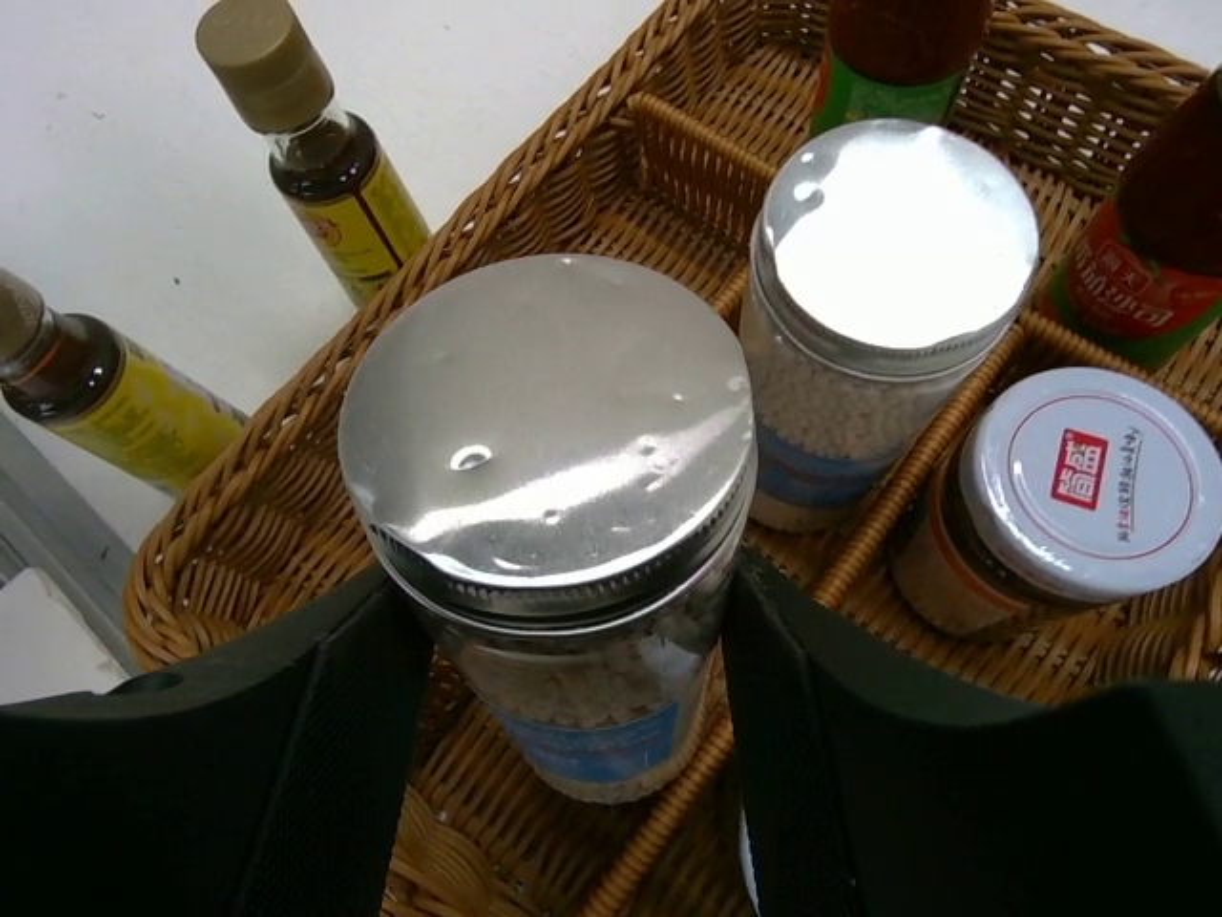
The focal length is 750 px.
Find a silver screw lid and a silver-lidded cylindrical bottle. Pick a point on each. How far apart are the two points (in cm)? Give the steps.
Silver screw lid: at (548, 438), depth ≈ 9.4 cm
Silver-lidded cylindrical bottle: at (898, 234), depth ≈ 15.3 cm
Difference across the image ≈ 8.1 cm
Depth difference = 15.3 − 9.4 = 5.9 cm
Straight-line distance = √(difference across the image² + depth difference²) = √(8.1² + 5.9²) = 10.0 cm
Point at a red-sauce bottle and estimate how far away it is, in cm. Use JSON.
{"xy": [1135, 287], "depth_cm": 23.5}
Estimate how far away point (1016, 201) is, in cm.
15.4
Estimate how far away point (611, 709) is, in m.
0.12
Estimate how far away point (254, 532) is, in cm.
27.4
